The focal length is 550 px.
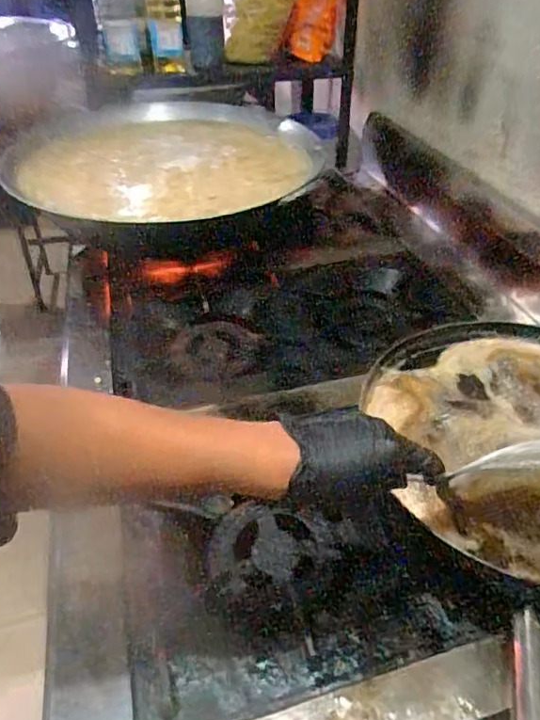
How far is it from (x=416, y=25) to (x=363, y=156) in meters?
0.33

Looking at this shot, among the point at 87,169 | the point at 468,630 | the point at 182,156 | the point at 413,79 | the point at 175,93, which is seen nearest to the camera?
the point at 468,630

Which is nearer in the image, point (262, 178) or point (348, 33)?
point (262, 178)

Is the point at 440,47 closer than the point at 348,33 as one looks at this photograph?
Yes

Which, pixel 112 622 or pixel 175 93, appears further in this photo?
pixel 175 93

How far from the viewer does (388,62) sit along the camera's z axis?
1.27m

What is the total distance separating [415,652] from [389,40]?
125.0cm

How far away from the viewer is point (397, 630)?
495 mm

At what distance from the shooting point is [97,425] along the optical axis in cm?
37.3

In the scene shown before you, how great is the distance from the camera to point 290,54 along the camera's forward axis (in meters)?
1.39

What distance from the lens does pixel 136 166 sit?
3.251 feet

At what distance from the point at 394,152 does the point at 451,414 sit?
0.89 metres

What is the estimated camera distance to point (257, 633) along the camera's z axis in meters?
0.51

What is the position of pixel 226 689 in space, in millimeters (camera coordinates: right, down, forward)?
(-35, 263, 474)

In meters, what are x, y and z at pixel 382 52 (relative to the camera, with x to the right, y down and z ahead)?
(0.274, -0.751, 1.265)

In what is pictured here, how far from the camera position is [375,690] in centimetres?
46.6

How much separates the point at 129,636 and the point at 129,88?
4.357ft

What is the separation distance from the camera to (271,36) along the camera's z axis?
4.364 feet

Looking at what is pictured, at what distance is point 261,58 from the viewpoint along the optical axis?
1356 millimetres

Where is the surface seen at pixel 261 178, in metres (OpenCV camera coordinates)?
(-0.017, -0.341, 1.001)

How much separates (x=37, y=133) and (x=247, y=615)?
3.453 feet

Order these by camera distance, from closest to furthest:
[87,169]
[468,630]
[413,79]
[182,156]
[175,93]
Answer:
[468,630] → [87,169] → [182,156] → [413,79] → [175,93]

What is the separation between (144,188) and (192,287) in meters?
0.20
